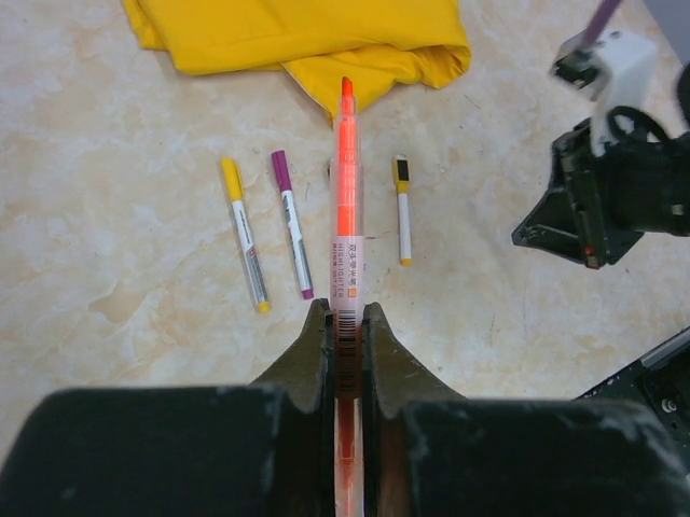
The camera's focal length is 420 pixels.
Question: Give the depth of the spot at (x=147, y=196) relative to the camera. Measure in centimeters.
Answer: About 35.6 cm

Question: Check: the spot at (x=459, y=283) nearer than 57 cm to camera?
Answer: Yep

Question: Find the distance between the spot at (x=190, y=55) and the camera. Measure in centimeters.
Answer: About 37.0 cm

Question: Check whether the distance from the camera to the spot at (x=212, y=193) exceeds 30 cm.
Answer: Yep

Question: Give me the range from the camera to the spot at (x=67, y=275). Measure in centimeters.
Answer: About 32.5 cm

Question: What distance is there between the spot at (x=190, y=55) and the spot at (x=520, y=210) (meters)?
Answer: About 0.360 m

